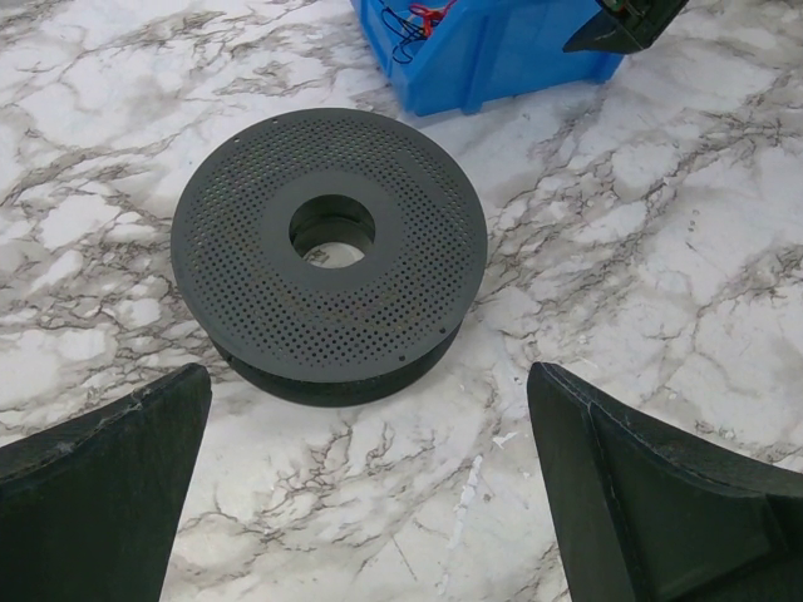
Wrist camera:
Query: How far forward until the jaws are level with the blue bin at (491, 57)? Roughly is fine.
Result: 35 centimetres
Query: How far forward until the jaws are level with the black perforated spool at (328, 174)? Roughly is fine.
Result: 22 centimetres
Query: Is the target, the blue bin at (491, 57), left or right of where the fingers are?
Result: right
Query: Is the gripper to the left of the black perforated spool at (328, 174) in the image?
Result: no
